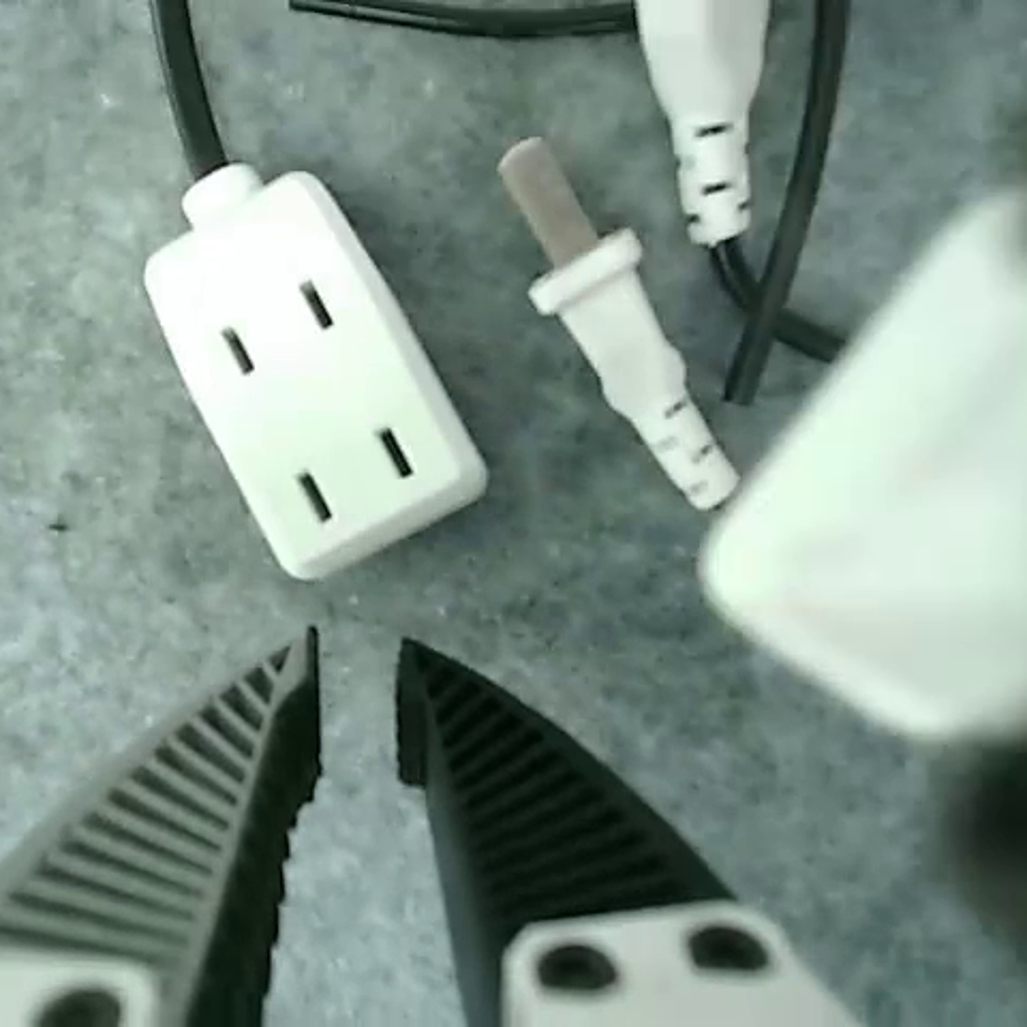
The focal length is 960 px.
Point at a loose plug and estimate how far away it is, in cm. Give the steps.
Location: (612, 309)
Edges: (501, 162), (728, 458)
Size in the image = √((728 - 501)² + (458 - 162)²) = 373 px
Physical size ≈ 4.8 cm
Distance = focal length × physical size / size in the image = 960 × 4.8 / 373 = 12.4 cm
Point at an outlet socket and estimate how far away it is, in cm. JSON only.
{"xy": [311, 396], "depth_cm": 11.9}
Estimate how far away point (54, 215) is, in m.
0.143
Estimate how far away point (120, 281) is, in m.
0.142
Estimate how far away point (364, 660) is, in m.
0.139
